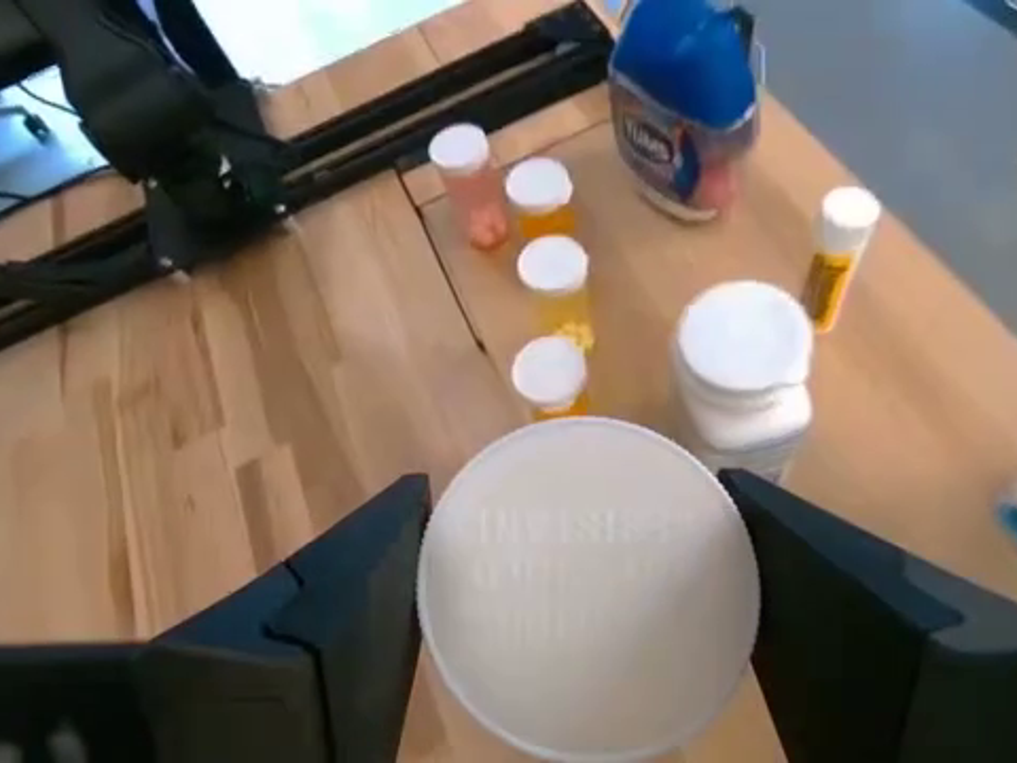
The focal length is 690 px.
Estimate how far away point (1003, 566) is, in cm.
23.9
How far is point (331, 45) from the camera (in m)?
0.758
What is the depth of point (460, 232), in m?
0.360
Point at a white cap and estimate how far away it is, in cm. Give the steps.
Pixel: (744, 331)
Endpoints: (679, 336), (812, 336)
Size in pixels = 812 − 679 = 133 px
Actual size ≈ 3.9 cm
Distance = focal length × actual size / size in pixels = 690 × 3.9 / 133 = 20.2 cm
